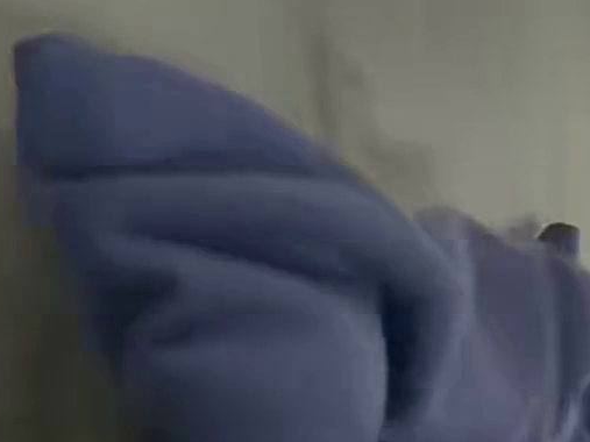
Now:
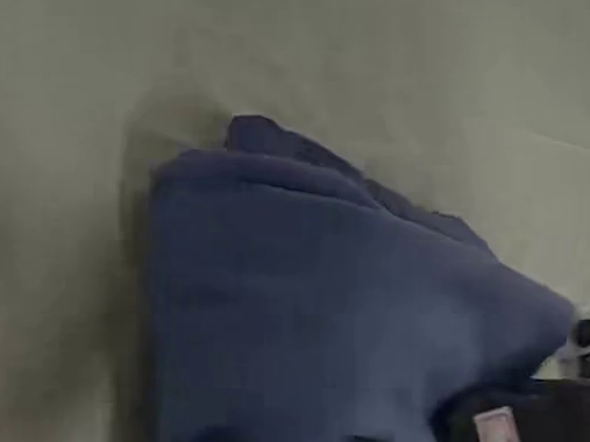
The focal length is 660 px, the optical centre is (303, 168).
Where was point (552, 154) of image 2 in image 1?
out of view
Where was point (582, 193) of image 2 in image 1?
out of view
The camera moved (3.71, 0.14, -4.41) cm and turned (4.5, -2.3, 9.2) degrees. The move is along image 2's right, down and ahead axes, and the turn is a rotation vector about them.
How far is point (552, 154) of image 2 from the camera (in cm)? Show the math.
Match in image 1: out of view, so can't triangulate
Depth by eye ≈ 47.6 cm
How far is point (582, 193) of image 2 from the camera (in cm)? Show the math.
Match in image 1: out of view, so can't triangulate
Depth by eye ≈ 51.3 cm
